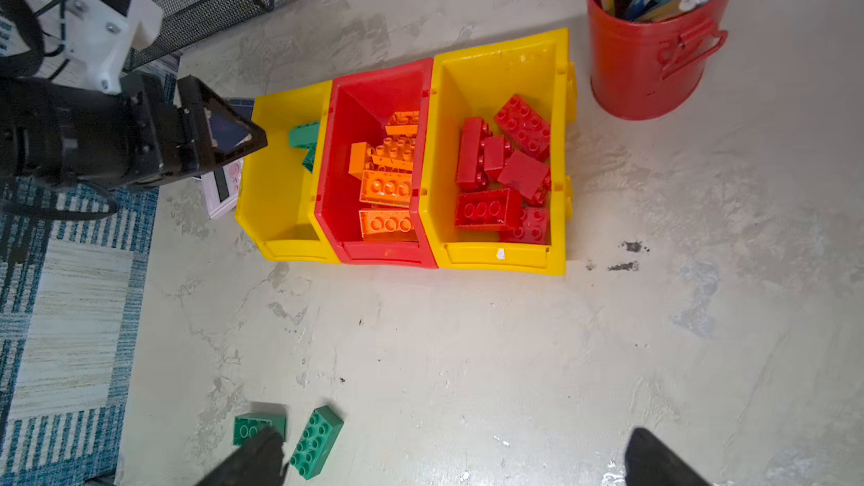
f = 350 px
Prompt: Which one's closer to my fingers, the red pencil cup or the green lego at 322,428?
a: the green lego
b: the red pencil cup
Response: b

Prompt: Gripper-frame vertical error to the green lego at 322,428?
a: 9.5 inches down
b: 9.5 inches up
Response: a

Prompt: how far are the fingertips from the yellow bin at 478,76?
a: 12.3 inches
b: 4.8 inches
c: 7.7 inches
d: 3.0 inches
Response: a

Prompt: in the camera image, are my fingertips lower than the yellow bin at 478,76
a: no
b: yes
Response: b

